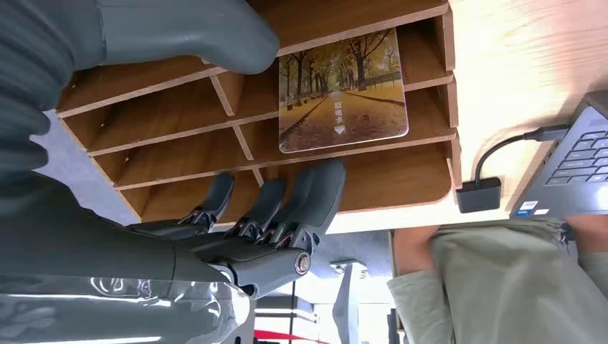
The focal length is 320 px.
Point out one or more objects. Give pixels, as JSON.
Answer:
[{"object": "card", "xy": [343, 91]}]

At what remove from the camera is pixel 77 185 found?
1.948 metres
